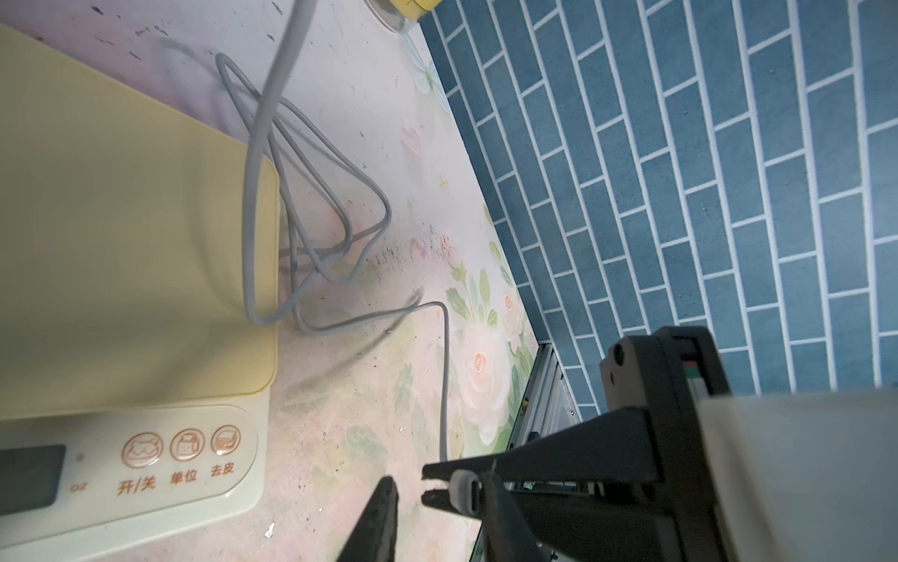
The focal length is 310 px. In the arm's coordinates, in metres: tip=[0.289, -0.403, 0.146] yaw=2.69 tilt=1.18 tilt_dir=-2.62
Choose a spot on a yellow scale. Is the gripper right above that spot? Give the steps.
Yellow scale: at (121, 244)
Where the gripper would land: (252, 466)
Gap right in the picture ≈ -0.076 m
Gap up in the picture ≈ 0.079 m
Picture right, in the arm's axes = (cos(yaw), sin(yaw)) = (cos(2.69), sin(2.69)) = (-0.900, 0.436)
Picture up, in the arm's axes = (-sin(yaw), cos(yaw)) = (-0.436, -0.900)
Move = gap right × picture right + gap up × picture up = -0.076 × (-0.900, 0.436) + 0.079 × (-0.436, -0.900) = (0.034, -0.104) m
Goal = tip + move = (0.289, -0.403) + (0.034, -0.104) = (0.323, -0.507) m
Distance to move = √(0.034² + (-0.104)²) = 0.109 m
Lined up (within 0.02 m)? 0.109 ≥ 0.02, so no
